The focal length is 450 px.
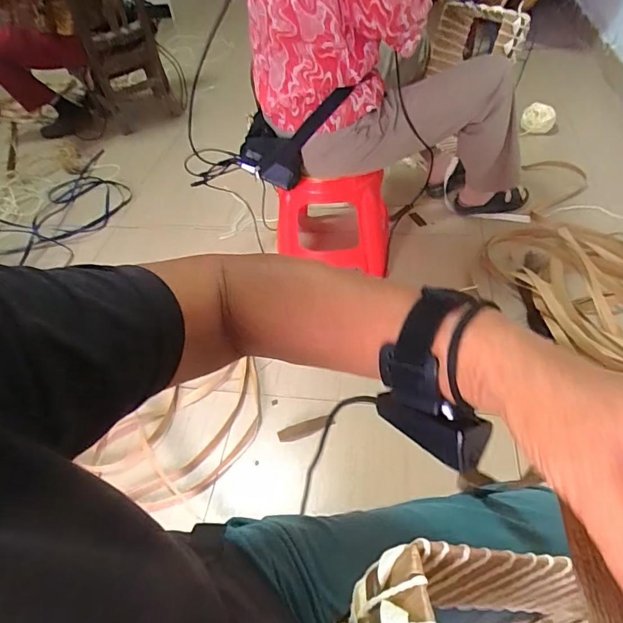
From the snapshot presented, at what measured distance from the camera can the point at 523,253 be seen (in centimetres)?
126.5

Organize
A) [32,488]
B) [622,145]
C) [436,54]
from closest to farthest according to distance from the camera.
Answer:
[32,488] < [436,54] < [622,145]

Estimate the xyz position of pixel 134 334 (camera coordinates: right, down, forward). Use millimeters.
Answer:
(-99, 13, 253)

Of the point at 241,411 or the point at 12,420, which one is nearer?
the point at 12,420

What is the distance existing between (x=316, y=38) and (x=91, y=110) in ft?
5.708

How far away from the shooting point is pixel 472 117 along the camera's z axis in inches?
40.88

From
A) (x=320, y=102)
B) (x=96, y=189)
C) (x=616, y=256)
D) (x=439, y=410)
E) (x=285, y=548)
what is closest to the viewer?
(x=439, y=410)

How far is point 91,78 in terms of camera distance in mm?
1821

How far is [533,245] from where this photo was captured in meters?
1.244

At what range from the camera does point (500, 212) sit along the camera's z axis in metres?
1.377

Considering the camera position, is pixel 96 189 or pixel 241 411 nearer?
pixel 241 411

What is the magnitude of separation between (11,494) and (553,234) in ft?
4.331

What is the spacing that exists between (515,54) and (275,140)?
64.5cm

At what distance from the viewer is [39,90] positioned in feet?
6.226

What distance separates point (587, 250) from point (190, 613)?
4.177 feet

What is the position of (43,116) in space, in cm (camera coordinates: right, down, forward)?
(-124.8, -90.6, 209.3)

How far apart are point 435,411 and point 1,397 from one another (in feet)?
0.735

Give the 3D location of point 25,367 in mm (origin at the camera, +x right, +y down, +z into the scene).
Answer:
(-136, 27, 214)

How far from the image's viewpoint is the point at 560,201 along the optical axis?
4.619ft

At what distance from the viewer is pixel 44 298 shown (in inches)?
9.11

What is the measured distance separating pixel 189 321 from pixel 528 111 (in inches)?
67.35

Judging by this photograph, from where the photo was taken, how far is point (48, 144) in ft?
6.340

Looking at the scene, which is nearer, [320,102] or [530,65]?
[320,102]
